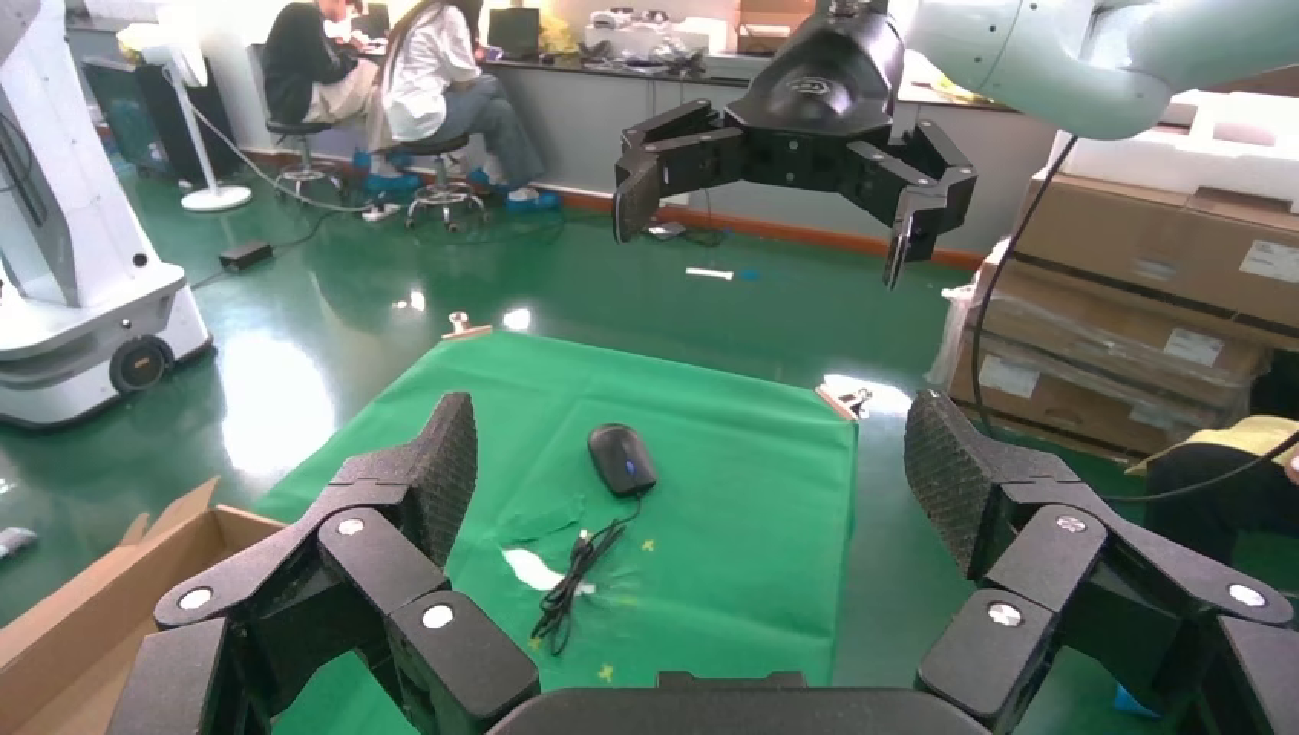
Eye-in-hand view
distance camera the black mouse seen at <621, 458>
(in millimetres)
Its depth is about 722 millimetres.
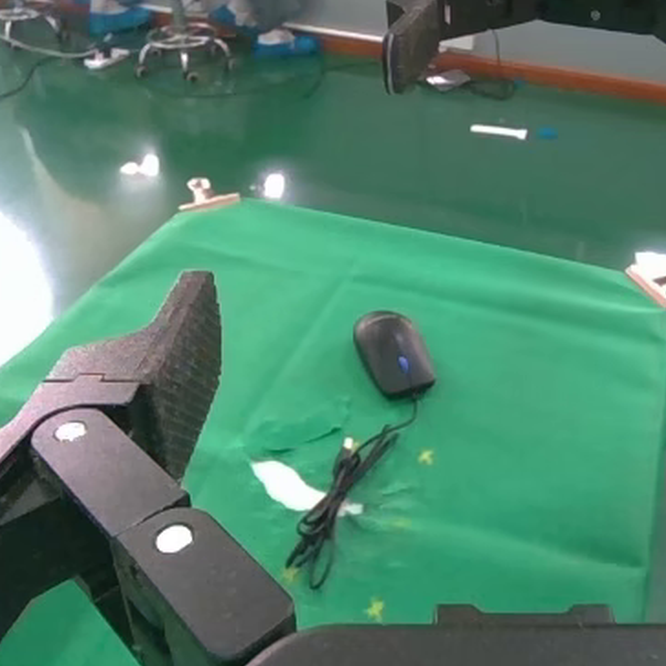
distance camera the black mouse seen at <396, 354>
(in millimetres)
Its depth is about 722 millimetres.
